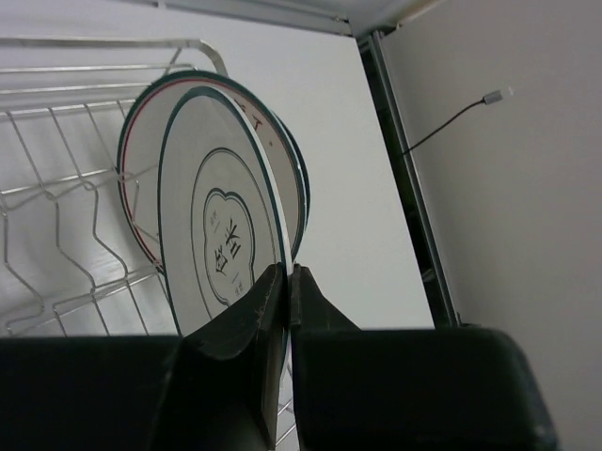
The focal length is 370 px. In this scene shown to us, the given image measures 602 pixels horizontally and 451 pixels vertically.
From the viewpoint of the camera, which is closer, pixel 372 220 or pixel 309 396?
pixel 309 396

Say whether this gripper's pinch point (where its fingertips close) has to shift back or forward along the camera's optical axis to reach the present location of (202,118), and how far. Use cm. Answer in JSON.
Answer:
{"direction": "forward", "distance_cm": 3.3}

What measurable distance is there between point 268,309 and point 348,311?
50.9 centimetres

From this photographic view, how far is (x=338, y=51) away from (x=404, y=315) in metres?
0.503

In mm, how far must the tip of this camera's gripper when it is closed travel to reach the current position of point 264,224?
28

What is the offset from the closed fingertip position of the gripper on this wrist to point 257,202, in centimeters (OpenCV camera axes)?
(-1.4, -2.9, 1.7)

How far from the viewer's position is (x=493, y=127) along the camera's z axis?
78.9 centimetres

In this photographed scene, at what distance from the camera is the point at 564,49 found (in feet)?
2.213

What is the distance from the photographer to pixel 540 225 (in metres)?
0.774

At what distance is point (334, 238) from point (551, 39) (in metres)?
0.564

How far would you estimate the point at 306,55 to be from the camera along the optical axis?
23.76 inches

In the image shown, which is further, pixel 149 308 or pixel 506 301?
pixel 506 301

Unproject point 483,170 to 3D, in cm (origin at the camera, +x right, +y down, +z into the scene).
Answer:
(40.4, -12.5, 82.4)

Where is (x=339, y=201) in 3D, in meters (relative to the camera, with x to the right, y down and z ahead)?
(0.057, -0.040, 0.608)

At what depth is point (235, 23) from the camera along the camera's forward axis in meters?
0.509

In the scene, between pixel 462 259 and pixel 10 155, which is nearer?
pixel 10 155

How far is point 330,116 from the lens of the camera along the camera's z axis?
2.046 ft

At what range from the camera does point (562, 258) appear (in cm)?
76.0

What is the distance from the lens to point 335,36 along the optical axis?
0.669 metres

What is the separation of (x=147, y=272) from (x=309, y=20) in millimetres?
500

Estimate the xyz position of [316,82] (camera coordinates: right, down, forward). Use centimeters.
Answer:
(2.0, -24.0, 61.3)

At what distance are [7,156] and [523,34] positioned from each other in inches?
33.41

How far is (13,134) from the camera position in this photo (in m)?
0.319

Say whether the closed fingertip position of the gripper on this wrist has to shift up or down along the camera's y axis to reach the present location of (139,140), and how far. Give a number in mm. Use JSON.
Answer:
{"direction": "up", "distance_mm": 94}

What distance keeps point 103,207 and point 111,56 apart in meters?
0.163

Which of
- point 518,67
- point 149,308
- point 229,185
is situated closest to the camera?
point 229,185

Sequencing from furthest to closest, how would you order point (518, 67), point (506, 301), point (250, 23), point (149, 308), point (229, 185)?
point (506, 301)
point (518, 67)
point (250, 23)
point (149, 308)
point (229, 185)
